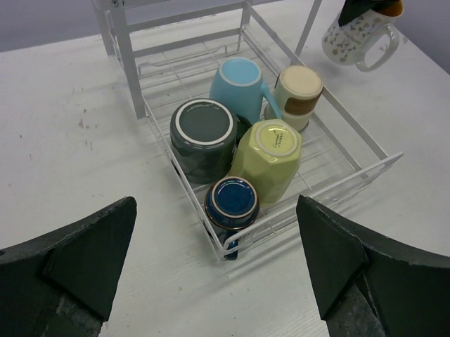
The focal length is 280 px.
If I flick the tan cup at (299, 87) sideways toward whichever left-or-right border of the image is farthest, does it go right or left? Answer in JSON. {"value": "left"}
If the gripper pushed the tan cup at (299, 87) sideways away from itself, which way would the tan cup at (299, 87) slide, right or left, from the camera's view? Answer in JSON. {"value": "right"}
